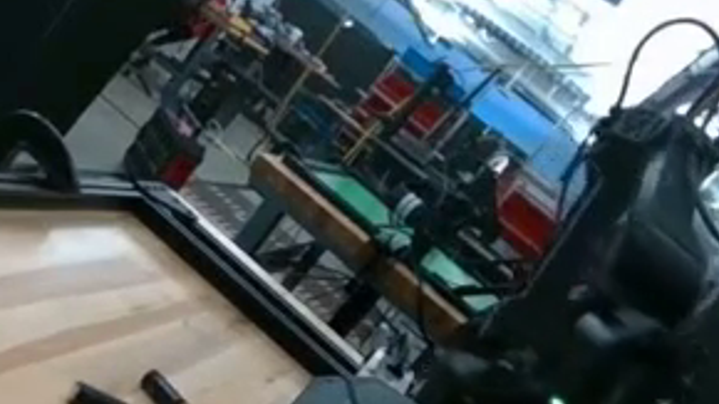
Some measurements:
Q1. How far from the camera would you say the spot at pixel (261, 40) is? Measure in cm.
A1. 442.9

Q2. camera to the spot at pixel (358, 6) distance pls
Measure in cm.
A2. 463.5

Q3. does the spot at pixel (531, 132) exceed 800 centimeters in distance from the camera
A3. no

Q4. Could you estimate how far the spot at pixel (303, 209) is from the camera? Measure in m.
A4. 1.903

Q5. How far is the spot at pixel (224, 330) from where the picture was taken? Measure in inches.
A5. 27.8

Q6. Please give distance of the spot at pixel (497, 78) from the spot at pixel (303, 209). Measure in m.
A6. 2.881

